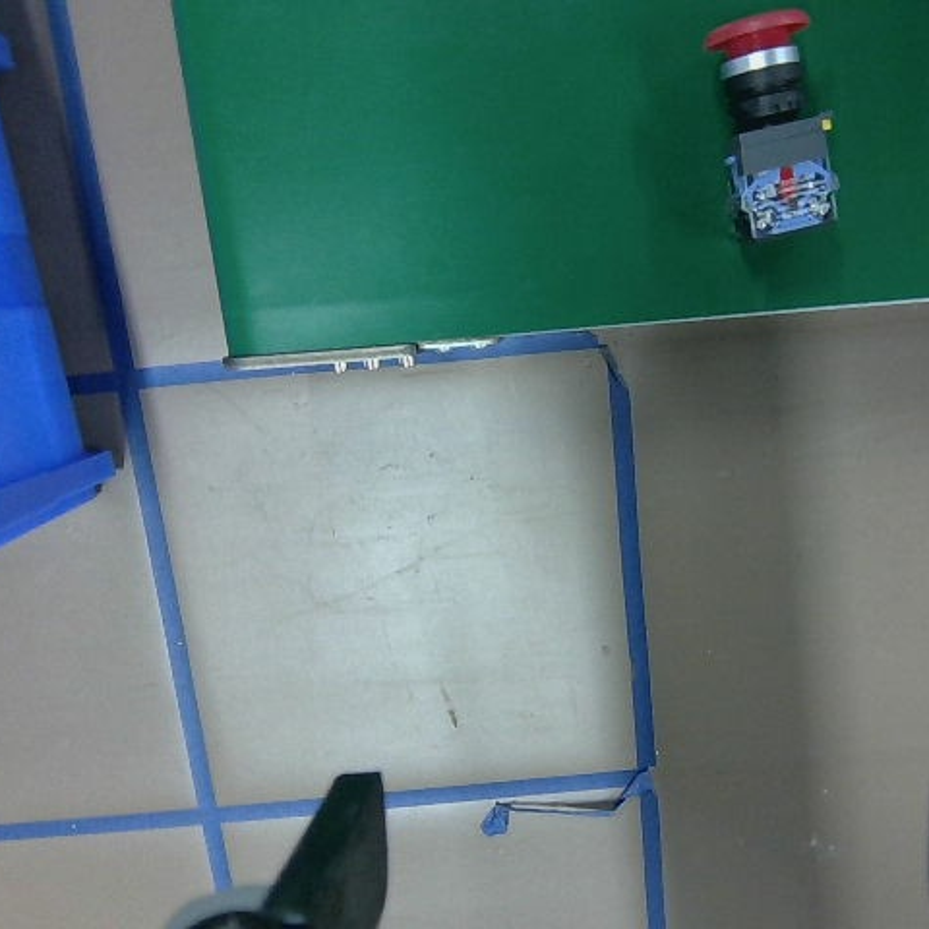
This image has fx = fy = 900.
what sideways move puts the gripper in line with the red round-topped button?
right 47 mm
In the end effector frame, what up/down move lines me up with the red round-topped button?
up 194 mm
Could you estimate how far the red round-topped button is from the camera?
319 mm
